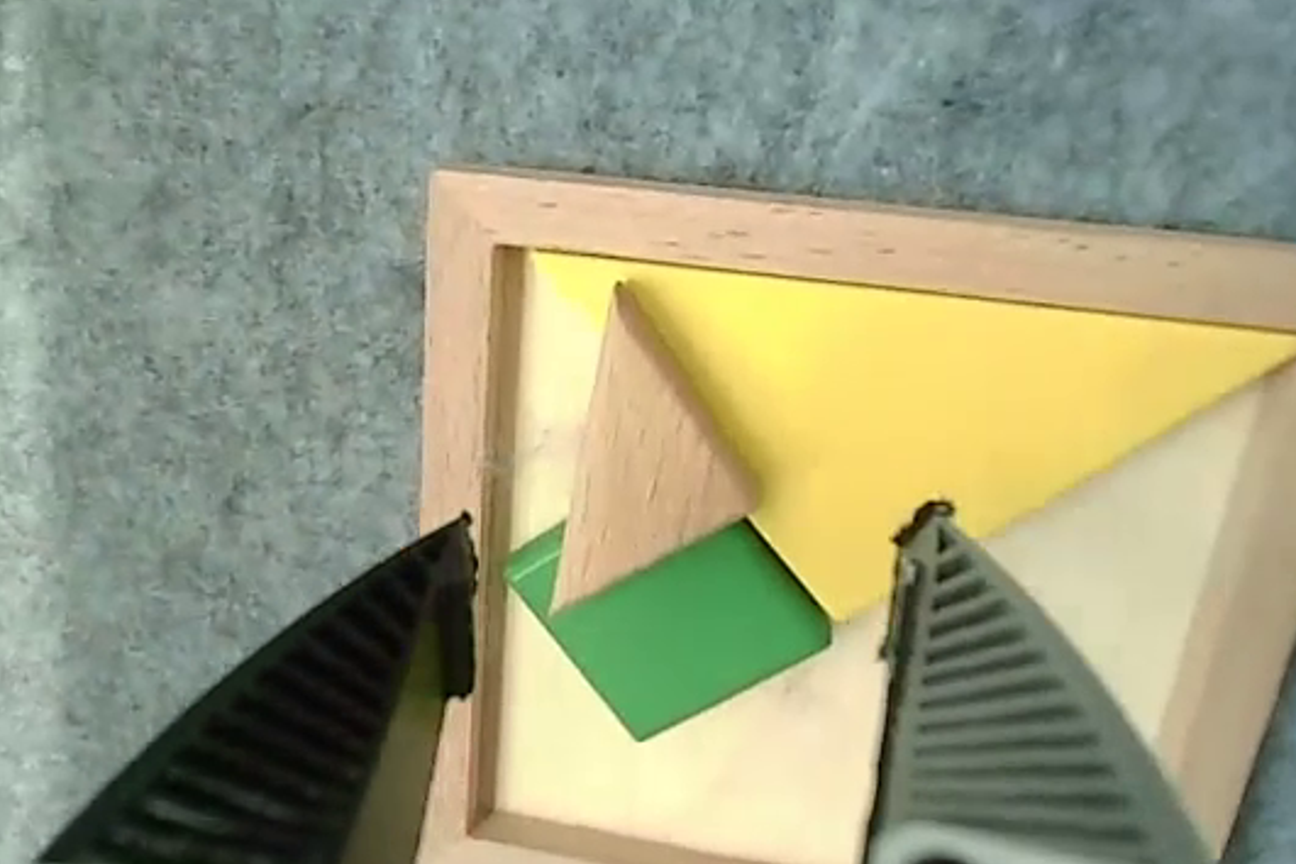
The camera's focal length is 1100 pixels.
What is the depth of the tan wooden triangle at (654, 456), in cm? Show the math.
True size: about 2.3 cm
Opposite edges: (583, 445), (747, 471)
Size in pixels = sqrt((747 - 583)^2 + (471 - 445)^2) = 166 px
Depth = focal length * true size / size in pixels = 1100 * 2.3 / 166 = 15.2 cm
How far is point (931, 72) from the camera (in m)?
0.138
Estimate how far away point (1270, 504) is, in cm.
14.3
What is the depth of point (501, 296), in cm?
15.2
